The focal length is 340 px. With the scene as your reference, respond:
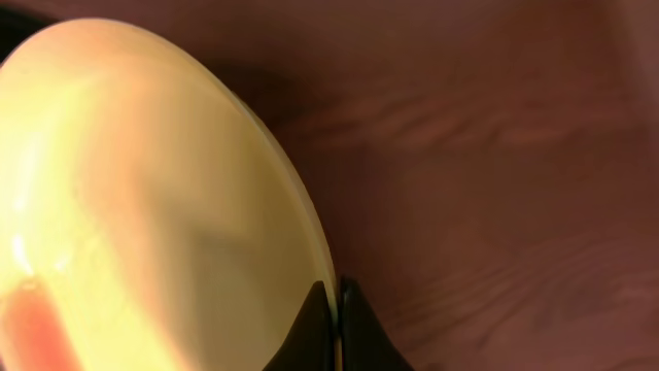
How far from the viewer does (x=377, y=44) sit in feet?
1.05

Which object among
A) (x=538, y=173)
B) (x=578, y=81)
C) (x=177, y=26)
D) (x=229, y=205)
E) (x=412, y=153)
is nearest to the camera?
(x=229, y=205)

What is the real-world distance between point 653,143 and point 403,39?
38.6 cm

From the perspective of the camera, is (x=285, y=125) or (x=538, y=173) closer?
(x=285, y=125)

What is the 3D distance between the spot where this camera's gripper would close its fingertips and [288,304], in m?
0.03

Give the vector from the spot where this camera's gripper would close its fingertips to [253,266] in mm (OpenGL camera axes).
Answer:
(-26, 5, -25)

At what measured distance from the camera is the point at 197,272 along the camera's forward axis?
12.5 cm

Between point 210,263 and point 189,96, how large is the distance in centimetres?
6.2

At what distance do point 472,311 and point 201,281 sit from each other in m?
0.25

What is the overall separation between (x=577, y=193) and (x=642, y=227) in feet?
0.35

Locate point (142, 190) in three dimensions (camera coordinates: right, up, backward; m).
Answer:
(-0.071, -0.002, -0.129)

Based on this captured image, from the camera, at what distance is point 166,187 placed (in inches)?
4.96

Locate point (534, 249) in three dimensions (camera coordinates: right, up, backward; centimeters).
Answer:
(20.6, -6.5, -32.8)

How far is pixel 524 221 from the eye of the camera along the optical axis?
332mm

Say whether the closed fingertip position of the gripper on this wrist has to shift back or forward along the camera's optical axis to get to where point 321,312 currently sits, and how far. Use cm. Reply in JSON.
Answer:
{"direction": "back", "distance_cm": 2.1}

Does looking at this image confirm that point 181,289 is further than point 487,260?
No

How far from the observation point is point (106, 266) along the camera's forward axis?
0.13m

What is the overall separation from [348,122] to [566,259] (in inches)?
10.53

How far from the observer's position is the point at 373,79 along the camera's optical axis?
0.31 metres

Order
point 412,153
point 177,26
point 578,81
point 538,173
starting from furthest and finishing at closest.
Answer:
1. point 578,81
2. point 538,173
3. point 412,153
4. point 177,26

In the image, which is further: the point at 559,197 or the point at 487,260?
the point at 559,197

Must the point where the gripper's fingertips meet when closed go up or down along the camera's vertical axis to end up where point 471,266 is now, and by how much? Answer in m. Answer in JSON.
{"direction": "down", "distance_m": 0.039}

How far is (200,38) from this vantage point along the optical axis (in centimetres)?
26.2

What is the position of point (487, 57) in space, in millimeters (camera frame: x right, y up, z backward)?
(180, 142, -371)

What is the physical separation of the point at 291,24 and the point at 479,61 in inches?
8.30

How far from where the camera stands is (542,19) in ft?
1.39

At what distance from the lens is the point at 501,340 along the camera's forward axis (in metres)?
0.29
